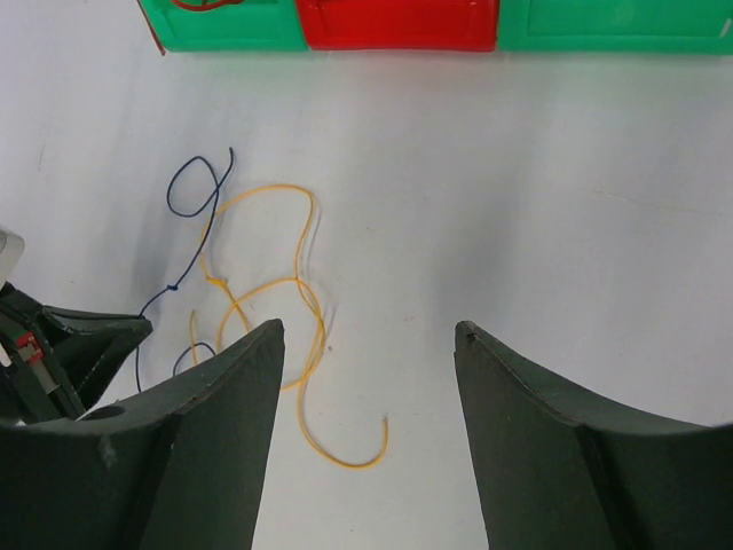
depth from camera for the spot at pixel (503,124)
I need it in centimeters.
About 27.5 centimeters
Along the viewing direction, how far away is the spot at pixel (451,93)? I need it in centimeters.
About 28.6 centimeters
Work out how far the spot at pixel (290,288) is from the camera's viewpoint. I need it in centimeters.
About 32.4 centimeters
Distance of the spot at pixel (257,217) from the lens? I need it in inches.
About 13.2 inches
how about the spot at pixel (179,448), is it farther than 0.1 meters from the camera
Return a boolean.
False
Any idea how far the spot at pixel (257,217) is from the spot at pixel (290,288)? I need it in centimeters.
About 6.0 centimeters
